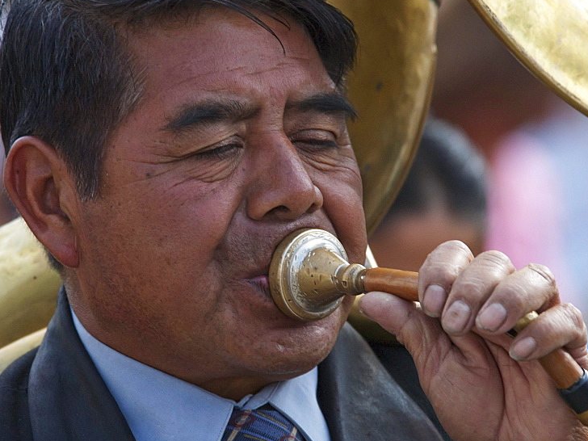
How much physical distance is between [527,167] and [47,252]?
18.7 feet

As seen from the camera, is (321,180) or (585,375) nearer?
(585,375)

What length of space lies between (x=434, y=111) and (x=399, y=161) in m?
5.78

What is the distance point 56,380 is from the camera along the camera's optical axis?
3101 millimetres

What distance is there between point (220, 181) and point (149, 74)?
0.76 feet

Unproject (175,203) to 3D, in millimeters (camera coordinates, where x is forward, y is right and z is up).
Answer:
(2876, -185, 27)

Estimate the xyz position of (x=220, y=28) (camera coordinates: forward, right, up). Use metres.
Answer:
(2.98, -0.12, 0.31)

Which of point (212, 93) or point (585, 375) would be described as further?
point (212, 93)

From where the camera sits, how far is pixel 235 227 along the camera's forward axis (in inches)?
111

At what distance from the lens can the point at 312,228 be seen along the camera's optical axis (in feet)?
9.43

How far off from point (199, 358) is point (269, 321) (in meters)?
0.17

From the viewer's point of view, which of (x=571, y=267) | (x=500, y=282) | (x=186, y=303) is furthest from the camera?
(x=571, y=267)

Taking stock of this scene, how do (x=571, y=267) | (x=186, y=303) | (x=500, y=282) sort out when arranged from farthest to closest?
(x=571, y=267) → (x=186, y=303) → (x=500, y=282)

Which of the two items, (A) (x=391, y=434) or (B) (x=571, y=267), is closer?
(A) (x=391, y=434)

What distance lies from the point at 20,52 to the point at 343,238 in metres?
0.70

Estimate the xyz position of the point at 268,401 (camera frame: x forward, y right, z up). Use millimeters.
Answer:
(3128, -43, -306)

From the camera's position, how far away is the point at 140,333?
302 cm

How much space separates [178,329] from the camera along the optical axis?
2.89 metres

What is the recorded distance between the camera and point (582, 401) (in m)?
2.37

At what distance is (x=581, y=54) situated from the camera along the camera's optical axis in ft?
8.81

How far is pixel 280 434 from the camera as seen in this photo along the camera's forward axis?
3057 millimetres

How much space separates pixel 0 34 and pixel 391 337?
38.3 inches

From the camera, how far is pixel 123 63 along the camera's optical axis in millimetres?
3019
